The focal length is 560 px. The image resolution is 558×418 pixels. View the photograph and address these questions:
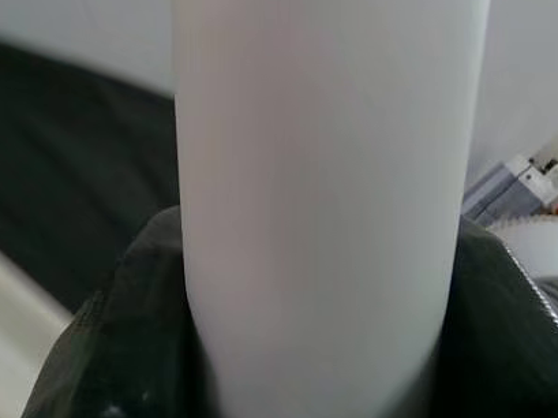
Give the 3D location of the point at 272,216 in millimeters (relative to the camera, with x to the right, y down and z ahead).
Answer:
(-1, 1, 56)

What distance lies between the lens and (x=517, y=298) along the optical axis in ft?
0.21

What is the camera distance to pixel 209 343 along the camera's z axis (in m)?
0.06

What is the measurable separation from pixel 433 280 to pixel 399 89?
2.1 cm

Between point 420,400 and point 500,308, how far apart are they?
15 mm

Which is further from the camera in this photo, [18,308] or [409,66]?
[18,308]

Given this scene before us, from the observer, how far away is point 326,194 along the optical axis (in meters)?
0.06

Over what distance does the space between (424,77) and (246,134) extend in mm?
19

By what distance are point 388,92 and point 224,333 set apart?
3.1cm

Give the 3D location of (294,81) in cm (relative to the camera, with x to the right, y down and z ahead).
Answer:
(0.1, -1.2, 5.4)

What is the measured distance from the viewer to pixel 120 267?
0.07m

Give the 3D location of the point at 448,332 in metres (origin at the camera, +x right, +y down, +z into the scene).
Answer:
(0.020, 0.014, 0.066)

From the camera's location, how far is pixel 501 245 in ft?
0.23

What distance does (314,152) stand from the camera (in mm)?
55

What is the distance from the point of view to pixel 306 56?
53mm

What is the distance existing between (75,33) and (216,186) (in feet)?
1.51

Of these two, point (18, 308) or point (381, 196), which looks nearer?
point (381, 196)

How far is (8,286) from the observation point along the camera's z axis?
28.0 cm

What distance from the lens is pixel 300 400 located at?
6.1cm

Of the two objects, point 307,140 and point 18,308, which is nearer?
point 307,140
